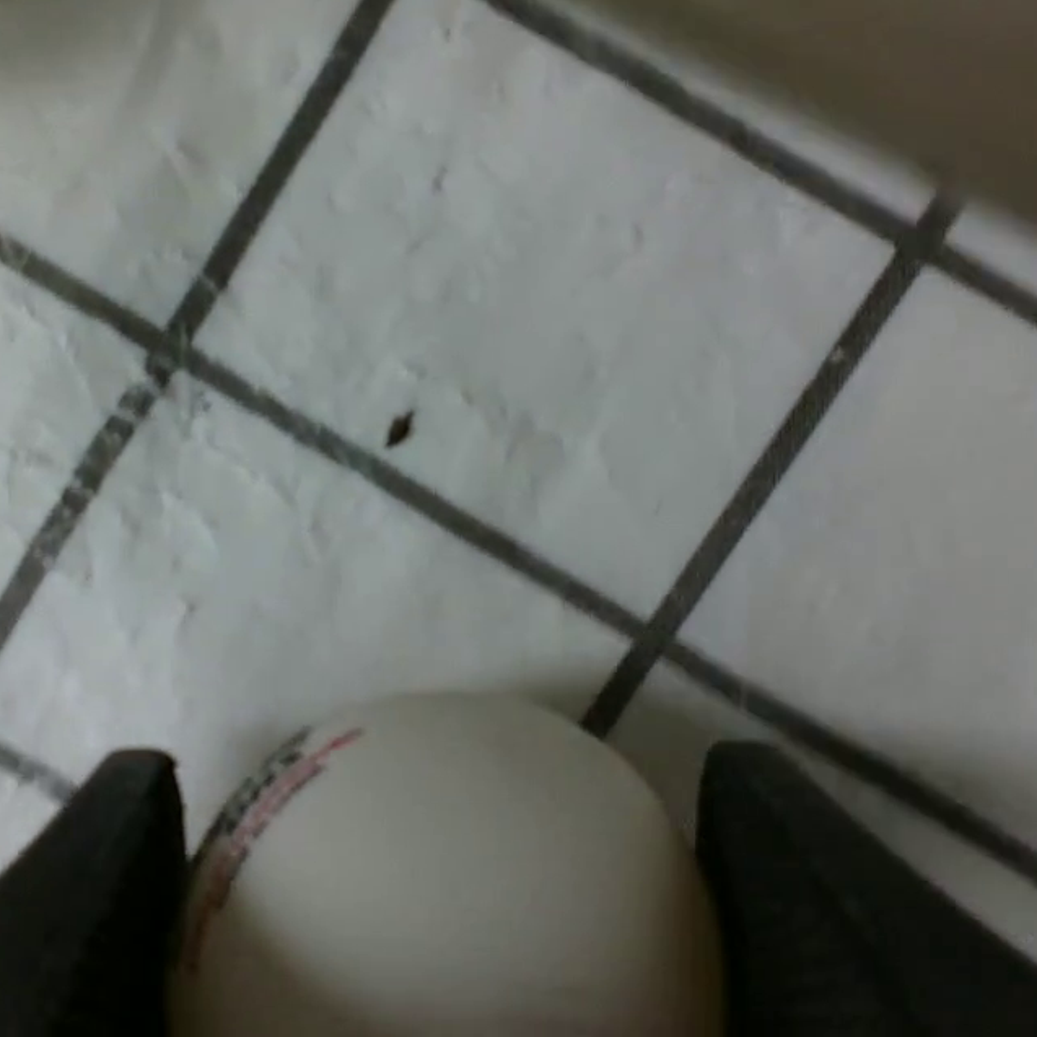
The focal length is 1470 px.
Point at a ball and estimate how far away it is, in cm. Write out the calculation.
Pixel: (446, 884)
Endpoints: (194, 866), (694, 866)
Size in the image = 694 - 194 = 500 px
Actual size ≈ 3.4 cm
Depth = focal length * actual size / size in the image = 1470 * 3.4 / 500 = 10.0 cm
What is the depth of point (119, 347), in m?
0.125
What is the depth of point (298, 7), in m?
0.121
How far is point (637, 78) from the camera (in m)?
0.119
